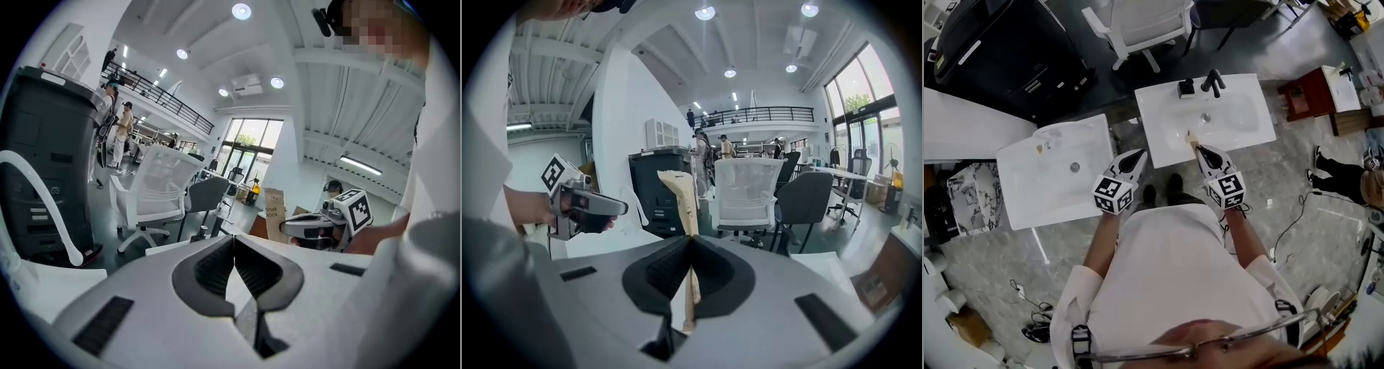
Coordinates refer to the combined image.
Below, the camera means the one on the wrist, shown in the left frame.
> What depth does the camera see the white chair at 162,190 at?
A) 0.35 metres B) 0.67 metres C) 1.26 metres
B) 0.67 metres
> What depth does the camera see pixel 220,114 at?
A) 12.98 metres B) 6.07 metres
B) 6.07 metres
> What depth does the camera see pixel 245,177 at?
A) 2.36 metres B) 5.05 metres C) 1.10 metres D) 0.51 metres
B) 5.05 metres
> What depth does the camera see pixel 219,143 at?
A) 5.85 metres B) 20.23 metres C) 13.38 metres D) 8.85 metres
A) 5.85 metres
> What depth does the camera see pixel 230,184 at?
A) 1.63 metres B) 2.37 metres
B) 2.37 metres
> What depth does the camera see pixel 145,139 at?
A) 1.75 metres B) 0.80 metres C) 3.84 metres D) 0.36 metres
C) 3.84 metres
> Tell me if pixel 170,93 is beyond 7 metres from the camera.
A) No B) Yes
A) No
